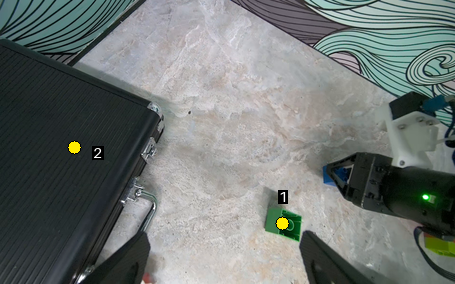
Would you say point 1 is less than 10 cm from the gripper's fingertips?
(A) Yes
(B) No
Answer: B
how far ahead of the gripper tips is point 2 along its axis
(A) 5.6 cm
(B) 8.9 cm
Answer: B
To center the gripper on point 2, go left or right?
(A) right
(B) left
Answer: B
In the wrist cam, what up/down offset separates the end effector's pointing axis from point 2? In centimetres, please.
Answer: up 0.9 cm
